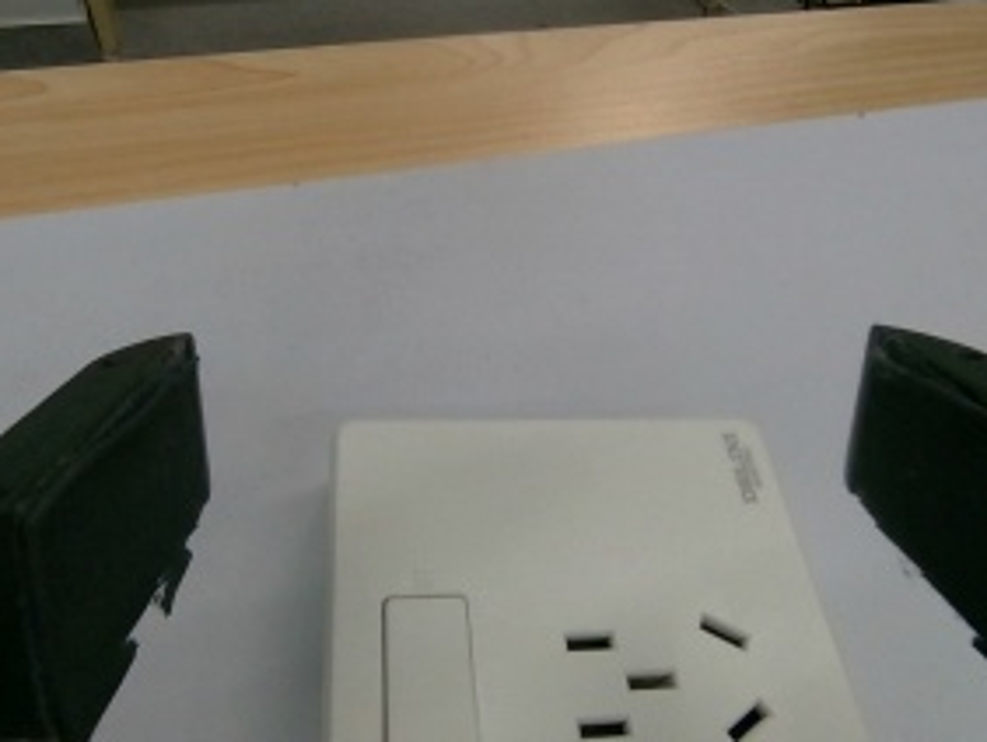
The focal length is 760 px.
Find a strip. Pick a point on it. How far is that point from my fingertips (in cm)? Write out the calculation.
Where the fingertips would meet: at (513, 372), depth ≈ 11.4 cm
Strip: at (582, 586), depth ≈ 13.0 cm
Ahead = object depth - fingertip depth = 13.0 - 11.4 = 1.6 cm
Right of the fingertips ≈ 1.3 cm
Down from the fingertips ≈ 3.8 cm
Distance = sqrt(ahead^2 + right^2 + down^2) = sqrt(1.6^2 + 1.3^2 + 3.8^2) = 4.3 cm
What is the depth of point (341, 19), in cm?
140.2
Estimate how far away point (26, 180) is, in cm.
23.6
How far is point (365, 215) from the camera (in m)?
0.21
